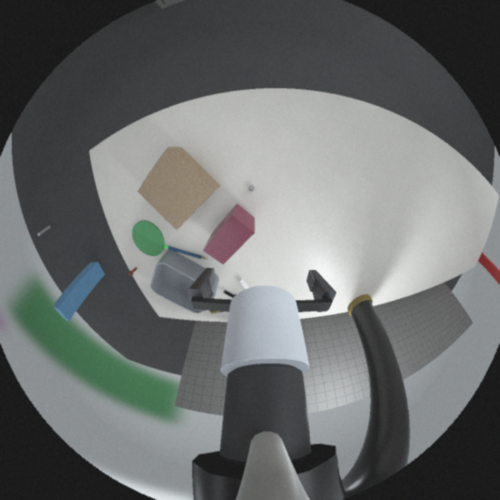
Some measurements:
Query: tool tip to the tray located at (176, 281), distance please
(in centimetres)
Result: Around 30.0 centimetres, I'd say.
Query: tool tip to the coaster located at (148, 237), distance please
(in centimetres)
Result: Around 28.7 centimetres, I'd say.
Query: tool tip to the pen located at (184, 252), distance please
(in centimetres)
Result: Around 22.2 centimetres, I'd say.
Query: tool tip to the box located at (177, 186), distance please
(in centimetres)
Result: Around 17.9 centimetres, I'd say.
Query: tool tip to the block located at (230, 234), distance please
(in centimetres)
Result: Around 9.5 centimetres, I'd say.
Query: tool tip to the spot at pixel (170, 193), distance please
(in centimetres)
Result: Around 18.5 centimetres, I'd say.
